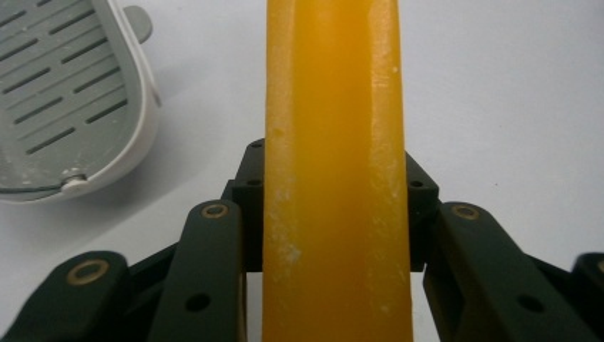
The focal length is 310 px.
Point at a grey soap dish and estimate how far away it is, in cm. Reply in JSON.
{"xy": [80, 101], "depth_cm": 14.2}
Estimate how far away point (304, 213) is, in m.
0.07
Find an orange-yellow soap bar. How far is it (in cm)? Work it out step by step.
Location: (336, 295)
Endpoints: (267, 171), (403, 171)
Size in the image = 403 - 267 = 136 px
Real size ≈ 3.3 cm
Distance = focal length · real size / size in the image = 310 · 3.3 / 136 = 7.5 cm
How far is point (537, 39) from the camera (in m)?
0.25
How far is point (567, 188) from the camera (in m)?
0.23
